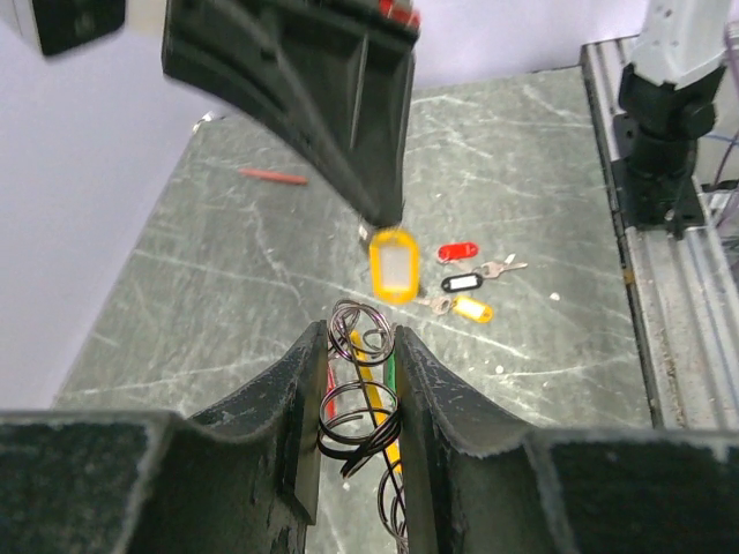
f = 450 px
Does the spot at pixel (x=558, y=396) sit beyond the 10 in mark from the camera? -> yes
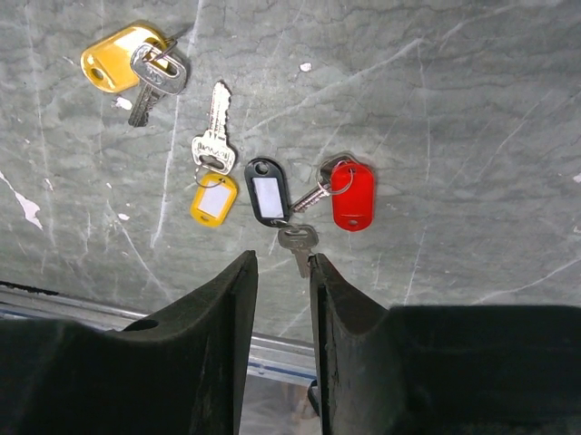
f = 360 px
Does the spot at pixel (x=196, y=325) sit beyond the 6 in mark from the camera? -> no
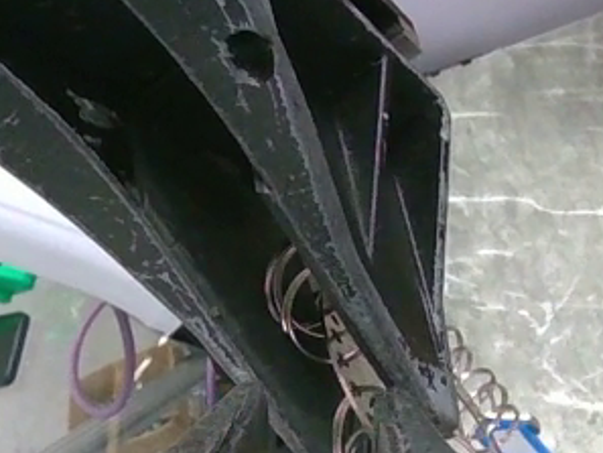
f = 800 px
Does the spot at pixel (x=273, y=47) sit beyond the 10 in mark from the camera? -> no
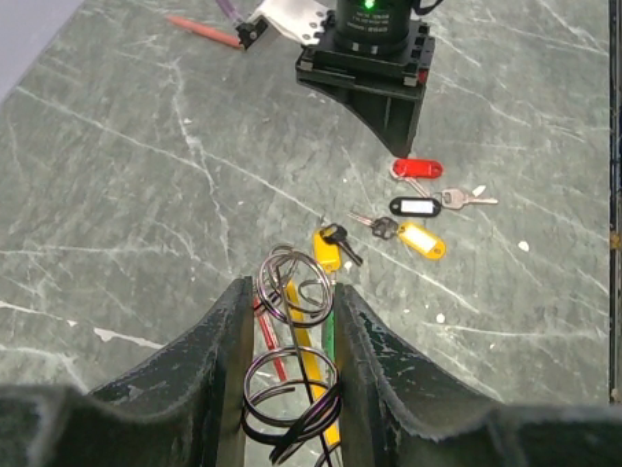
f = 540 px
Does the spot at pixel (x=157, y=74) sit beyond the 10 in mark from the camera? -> yes
